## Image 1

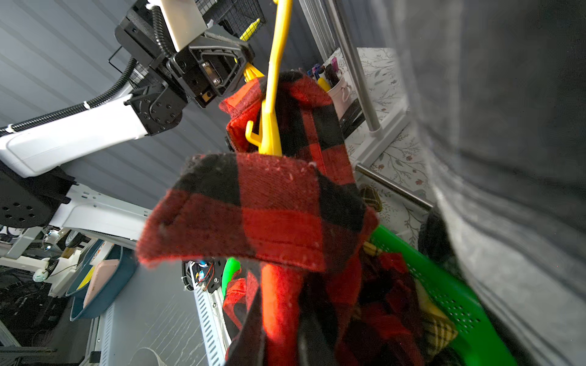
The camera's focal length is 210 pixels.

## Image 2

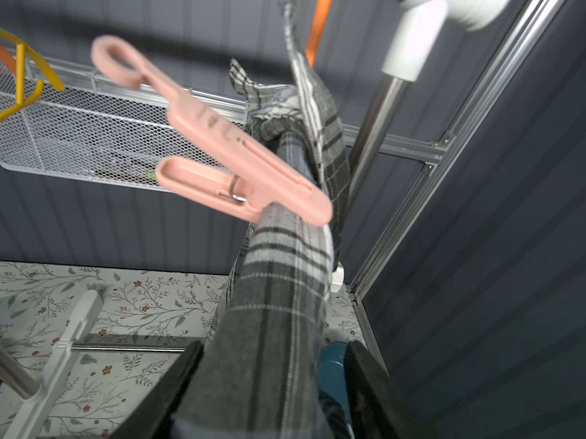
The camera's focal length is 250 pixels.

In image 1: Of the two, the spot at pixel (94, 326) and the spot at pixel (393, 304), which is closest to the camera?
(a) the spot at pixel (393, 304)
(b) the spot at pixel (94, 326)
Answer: a
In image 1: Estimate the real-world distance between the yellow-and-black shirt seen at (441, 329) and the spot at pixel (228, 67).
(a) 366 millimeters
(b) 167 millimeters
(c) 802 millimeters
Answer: a
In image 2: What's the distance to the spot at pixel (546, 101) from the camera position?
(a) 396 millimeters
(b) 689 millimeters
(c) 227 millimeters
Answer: a
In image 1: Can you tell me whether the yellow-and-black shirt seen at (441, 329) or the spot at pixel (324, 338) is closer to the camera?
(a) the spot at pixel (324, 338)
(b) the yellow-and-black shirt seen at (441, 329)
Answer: a
